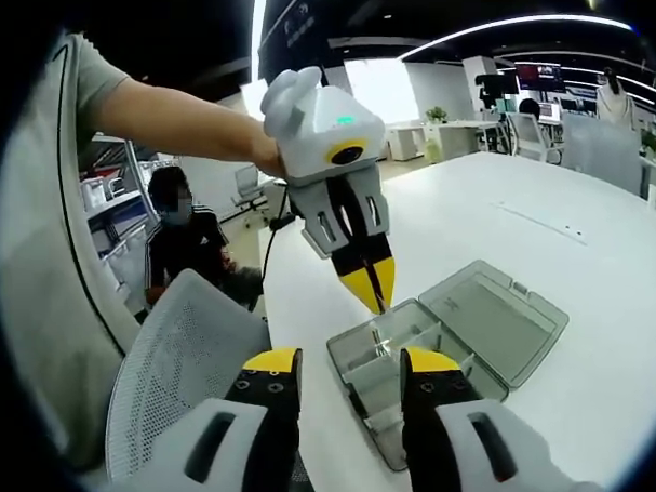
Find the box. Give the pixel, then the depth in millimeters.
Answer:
(374, 417), 144 millimeters

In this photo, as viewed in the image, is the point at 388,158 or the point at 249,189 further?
the point at 388,158

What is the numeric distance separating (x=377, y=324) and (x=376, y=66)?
554.8 cm

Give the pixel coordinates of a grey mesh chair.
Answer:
(185, 351)

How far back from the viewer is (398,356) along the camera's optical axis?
20.1 cm

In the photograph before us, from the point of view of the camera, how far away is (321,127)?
0.401 feet

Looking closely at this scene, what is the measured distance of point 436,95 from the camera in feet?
14.062

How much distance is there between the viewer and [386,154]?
15.675 ft

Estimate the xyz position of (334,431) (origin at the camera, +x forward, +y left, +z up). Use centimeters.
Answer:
(17.7, -0.3, -19.1)

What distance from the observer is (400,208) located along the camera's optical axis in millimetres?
605

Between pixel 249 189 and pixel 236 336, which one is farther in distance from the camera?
pixel 249 189

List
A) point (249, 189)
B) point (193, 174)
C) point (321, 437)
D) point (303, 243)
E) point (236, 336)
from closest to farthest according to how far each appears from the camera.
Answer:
point (321, 437)
point (236, 336)
point (303, 243)
point (249, 189)
point (193, 174)

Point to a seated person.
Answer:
[179,234]

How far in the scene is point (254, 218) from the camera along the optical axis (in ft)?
12.898

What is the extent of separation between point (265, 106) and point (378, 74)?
17.929ft

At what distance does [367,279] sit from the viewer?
18.7 centimetres

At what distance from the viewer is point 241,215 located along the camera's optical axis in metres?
4.430

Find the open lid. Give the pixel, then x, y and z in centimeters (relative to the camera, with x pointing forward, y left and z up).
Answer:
(498, 320), at (20.3, -20.0, -8.8)

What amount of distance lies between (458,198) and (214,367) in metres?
0.664

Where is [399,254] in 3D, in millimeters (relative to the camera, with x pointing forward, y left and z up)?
(419, -135, -16)

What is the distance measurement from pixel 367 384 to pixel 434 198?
1.814 feet
